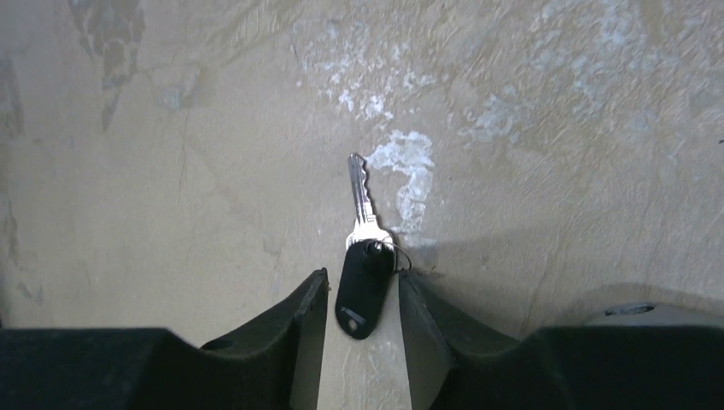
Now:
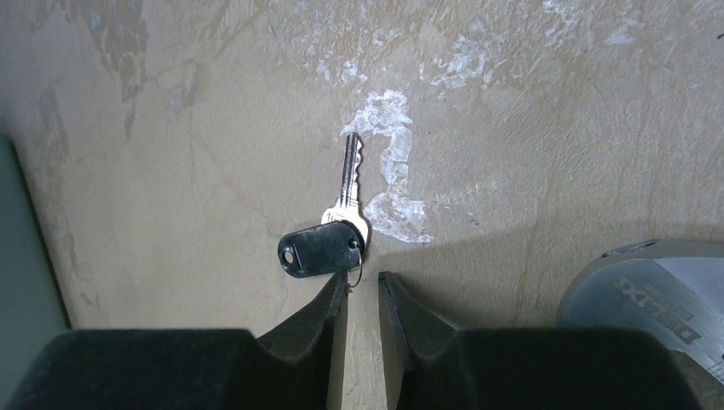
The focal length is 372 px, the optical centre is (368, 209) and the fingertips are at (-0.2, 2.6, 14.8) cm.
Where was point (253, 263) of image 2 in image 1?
[242, 276]
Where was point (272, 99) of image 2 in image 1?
[286, 118]
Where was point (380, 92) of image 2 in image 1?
[405, 132]
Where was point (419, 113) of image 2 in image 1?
[443, 158]
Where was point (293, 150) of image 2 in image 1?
[303, 172]
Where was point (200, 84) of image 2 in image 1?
[202, 88]
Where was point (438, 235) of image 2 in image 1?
[447, 273]
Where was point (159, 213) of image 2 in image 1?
[134, 211]
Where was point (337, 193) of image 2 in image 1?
[348, 221]
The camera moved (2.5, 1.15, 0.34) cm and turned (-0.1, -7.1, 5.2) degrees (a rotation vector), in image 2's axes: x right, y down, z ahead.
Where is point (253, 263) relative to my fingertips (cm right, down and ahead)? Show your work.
In image 1: (242, 276)
Lens distortion: small
Corrected for the turn = (242, 276) rotated by (0.1, 7.1, -5.2) degrees = (298, 282)
Parallax in x = 298 − 253 = 45 px
Pixels from centre = 298 − 368 = -70 px
Depth = (focal length × move right − pixels from centre × move ahead) ÷ parallax = (372 × 2.5 − (-70) × 0.34) ÷ 45 = (930 − (-23.8)) ÷ 45 = 953.8 ÷ 45 = 21.2 cm
Right of the camera = (x − centre x) × depth ÷ focal length = (253 − 368) × 21.2 ÷ 372 = -6.6 cm
Down from the camera = (y − centre y) × depth ÷ focal length = (263 − 209) × 21.2 ÷ 372 = 3.1 cm
Offset = (right, down, depth) − fingertips = (-6.6, 3.1, 21.2) − (-0.2, 2.6, 14.8) = (-6.4, 0.5, 6.4) cm
Between the fingers? no
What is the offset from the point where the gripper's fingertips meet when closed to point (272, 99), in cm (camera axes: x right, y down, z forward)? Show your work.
In image 1: (286, 118)
Lens distortion: small
Corrected for the turn = (286, 118) rotated by (0.1, 7.1, -5.2) degrees = (325, 125)
Parallax in x = 325 − 272 = 53 px
Pixels from centre = 325 − 368 = -43 px
Depth = (focal length × move right − pixels from centre × move ahead) ÷ parallax = (372 × 2.5 − (-43) × 0.34) ÷ 53 = (930 − (-14.62)) ÷ 53 = 944.62 ÷ 53 = 17.8 cm
Right of the camera = (x − centre x) × depth ÷ focal length = (272 − 368) × 17.8 ÷ 372 = -4.6 cm
Down from the camera = (y − centre y) × depth ÷ focal length = (99 − 209) × 17.8 ÷ 372 = -5.3 cm
Offset = (right, down, depth) − fingertips = (-4.6, -5.3, 17.8) − (-0.2, 2.6, 14.8) = (-4.4, -7.9, 3.0) cm
Between the fingers? no
